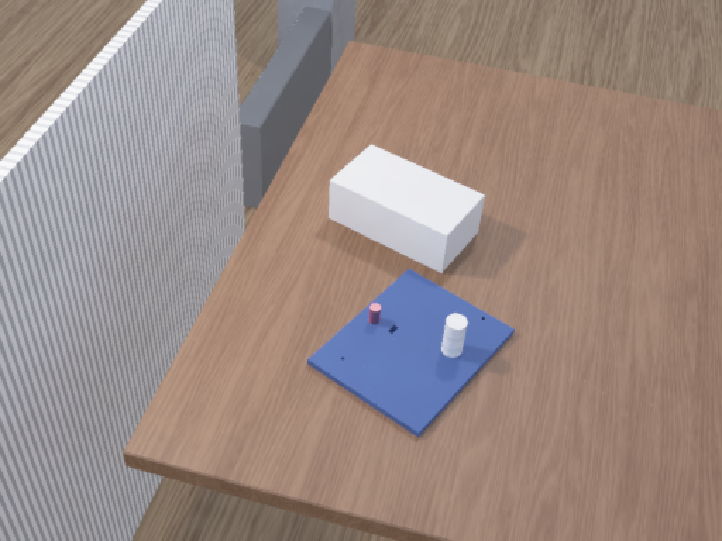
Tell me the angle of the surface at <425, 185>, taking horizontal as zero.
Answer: 0 deg
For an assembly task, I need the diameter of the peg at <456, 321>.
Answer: 2.6 centimeters
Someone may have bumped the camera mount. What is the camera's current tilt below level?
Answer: 45 deg
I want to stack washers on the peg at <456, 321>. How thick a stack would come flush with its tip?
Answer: 5.3 centimeters
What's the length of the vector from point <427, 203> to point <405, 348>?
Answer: 22.2 centimeters
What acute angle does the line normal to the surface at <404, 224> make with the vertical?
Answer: 89 deg
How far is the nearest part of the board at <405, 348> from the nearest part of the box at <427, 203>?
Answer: 2.7 centimeters
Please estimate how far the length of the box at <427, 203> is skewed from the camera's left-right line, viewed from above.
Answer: 34 deg
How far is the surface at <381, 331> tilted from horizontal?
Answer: 1 deg
